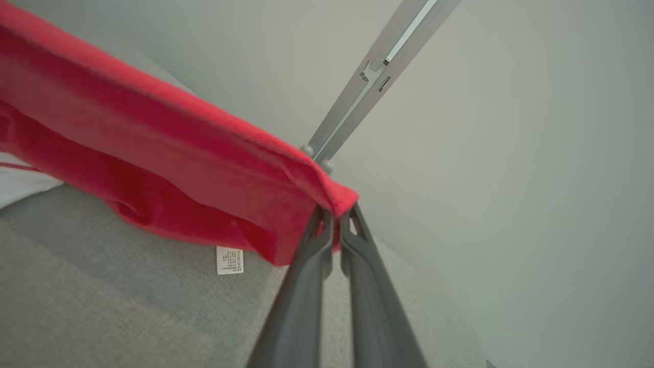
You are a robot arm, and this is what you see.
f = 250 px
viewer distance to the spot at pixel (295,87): 59 cm.
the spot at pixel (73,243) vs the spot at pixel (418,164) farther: The spot at pixel (418,164).
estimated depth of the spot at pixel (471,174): 55 cm.
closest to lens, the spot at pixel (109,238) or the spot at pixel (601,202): The spot at pixel (109,238).
